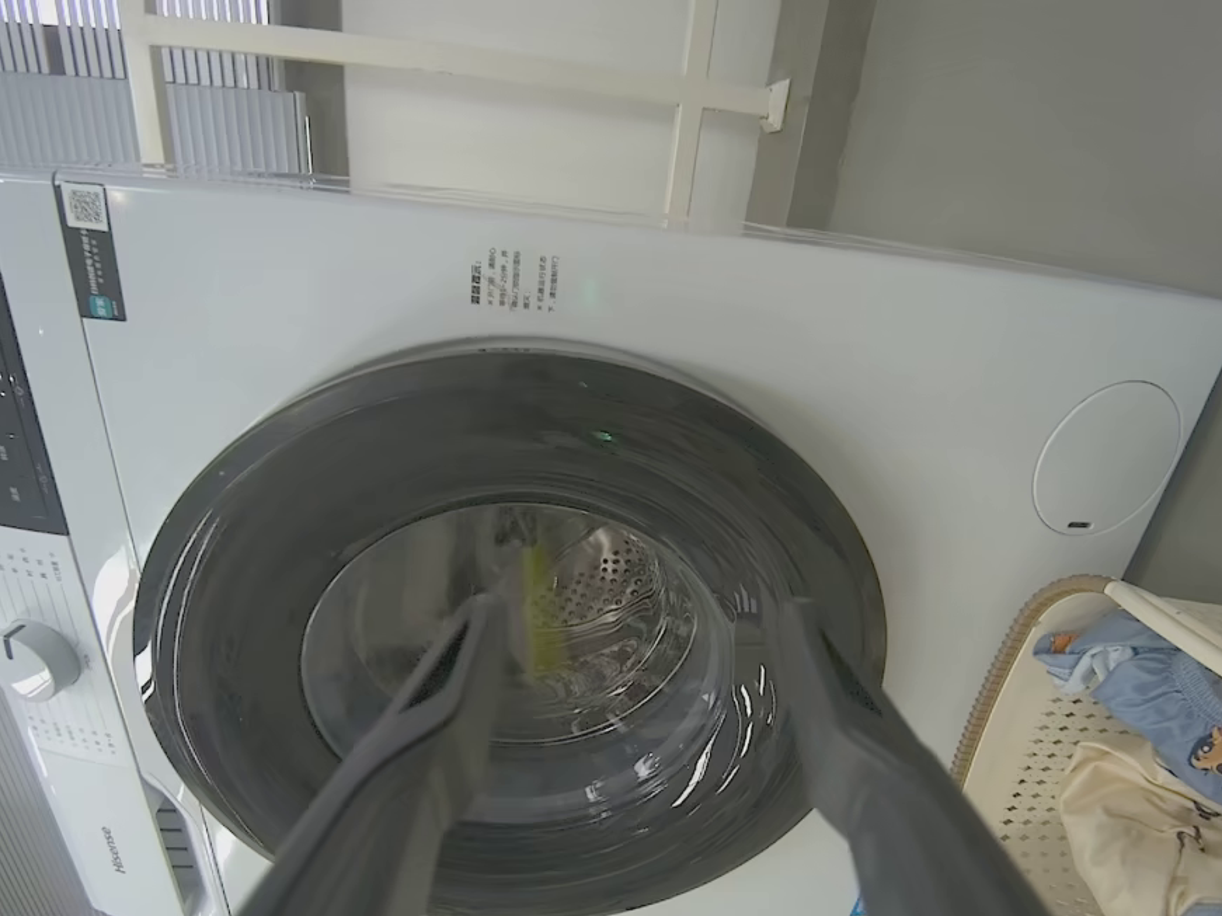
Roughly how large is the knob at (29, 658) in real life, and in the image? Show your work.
Actual size ≈ 4.8 cm
Edge pixels: (6, 628), (55, 693)
Size in pixels = √((55 − 6)² + (693 − 628)²) = 81 px
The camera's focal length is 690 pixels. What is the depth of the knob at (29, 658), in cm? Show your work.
Distance from the camera = focal length × actual size ÷ size in pixels = 690 × 4.8 ÷ 81 = 40.9 cm
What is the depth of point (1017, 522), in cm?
44.8
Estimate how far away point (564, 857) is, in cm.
48.0
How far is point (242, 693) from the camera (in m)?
0.412
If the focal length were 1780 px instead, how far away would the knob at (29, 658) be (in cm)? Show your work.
Distance from the camera = focal length × actual size ÷ size in pixels = 1780 × 4.8 ÷ 81 = 105.5 cm
